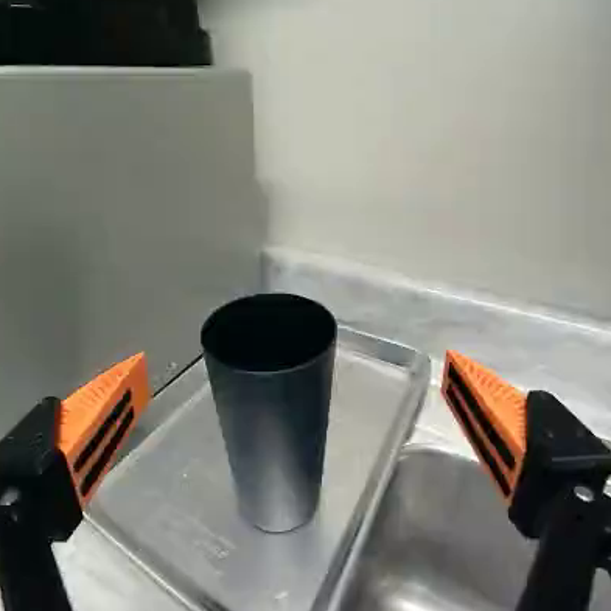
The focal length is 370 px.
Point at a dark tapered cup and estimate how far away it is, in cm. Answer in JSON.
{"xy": [275, 418], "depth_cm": 22.3}
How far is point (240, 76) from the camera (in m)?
0.378
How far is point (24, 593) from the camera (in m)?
0.081
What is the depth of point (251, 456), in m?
0.244
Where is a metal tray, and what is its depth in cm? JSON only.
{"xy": [162, 551], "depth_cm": 27.5}
